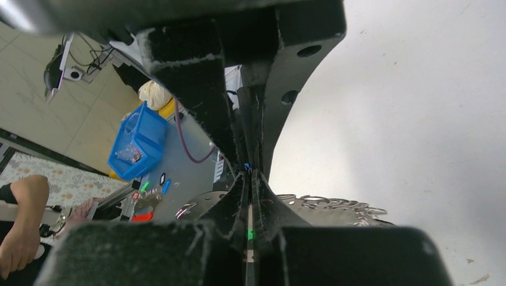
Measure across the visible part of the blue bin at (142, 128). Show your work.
Physical span ≈ 24.0 cm
Opposite edges: (113, 169), (163, 119)
Apparent span = √((163 - 113)² + (169 - 119)²) = 71 px
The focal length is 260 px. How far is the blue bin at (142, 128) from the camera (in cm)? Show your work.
Distance = focal length · physical span / apparent span = 260 · 24.0 / 71 = 87.9 cm
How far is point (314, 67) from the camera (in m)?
0.093
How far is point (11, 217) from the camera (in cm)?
72.4
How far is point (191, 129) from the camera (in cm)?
80.7
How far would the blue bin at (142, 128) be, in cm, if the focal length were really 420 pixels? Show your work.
Distance = focal length · physical span / apparent span = 420 · 24.0 / 71 = 142.0 cm
